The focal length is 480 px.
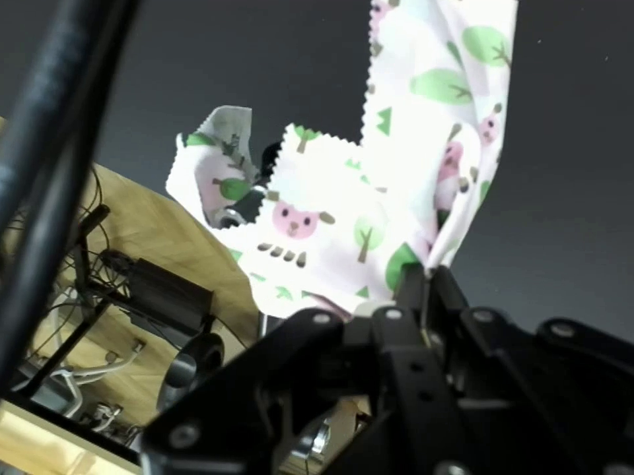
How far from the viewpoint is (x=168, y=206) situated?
6.353 feet

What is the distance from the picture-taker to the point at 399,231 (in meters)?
0.158

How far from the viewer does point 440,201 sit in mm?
157

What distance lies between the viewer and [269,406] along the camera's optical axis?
0.095 m

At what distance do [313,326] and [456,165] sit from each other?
7.3 cm

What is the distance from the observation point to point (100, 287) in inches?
89.29

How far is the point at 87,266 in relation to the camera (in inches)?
85.15

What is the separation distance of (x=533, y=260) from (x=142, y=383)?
3096mm

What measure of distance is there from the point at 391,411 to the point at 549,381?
31 mm

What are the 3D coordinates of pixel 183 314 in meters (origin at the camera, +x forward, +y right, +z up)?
(2.214, -0.604, -0.349)

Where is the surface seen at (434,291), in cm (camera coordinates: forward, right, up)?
(14.9, 3.7, -1.7)

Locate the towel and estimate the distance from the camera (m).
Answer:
[332,231], 0.166 m

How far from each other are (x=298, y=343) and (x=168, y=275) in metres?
2.220

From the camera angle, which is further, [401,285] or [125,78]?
[125,78]

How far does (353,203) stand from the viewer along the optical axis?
164 mm

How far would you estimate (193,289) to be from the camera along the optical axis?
220.3cm

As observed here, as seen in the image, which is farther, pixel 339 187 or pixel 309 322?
pixel 339 187

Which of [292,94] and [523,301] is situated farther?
[523,301]
